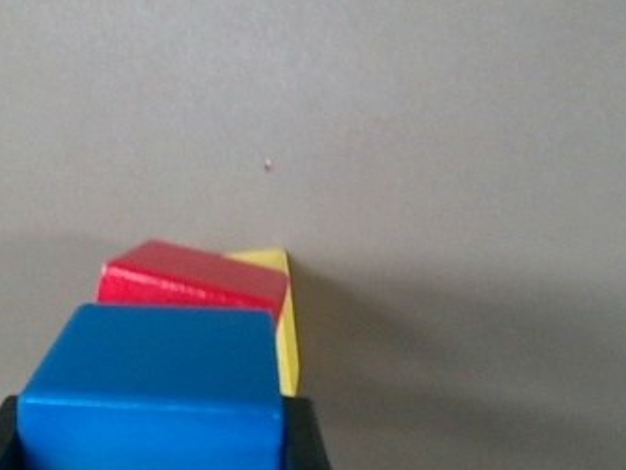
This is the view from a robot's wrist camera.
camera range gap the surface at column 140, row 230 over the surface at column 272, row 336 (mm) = 130
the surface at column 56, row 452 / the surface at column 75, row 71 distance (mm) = 197
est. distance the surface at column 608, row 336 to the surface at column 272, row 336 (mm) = 179
